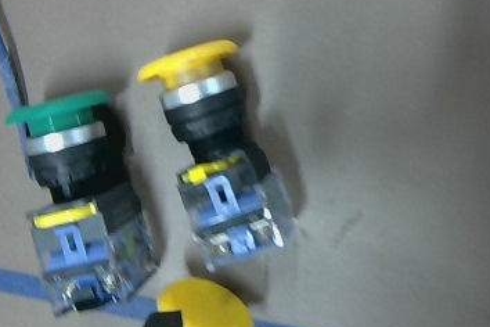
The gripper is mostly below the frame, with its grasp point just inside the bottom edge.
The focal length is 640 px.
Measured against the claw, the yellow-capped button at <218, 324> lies left.
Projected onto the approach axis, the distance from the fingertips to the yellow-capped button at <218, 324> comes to 8 cm.
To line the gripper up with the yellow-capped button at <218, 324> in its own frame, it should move 5 cm left and 4 cm down.
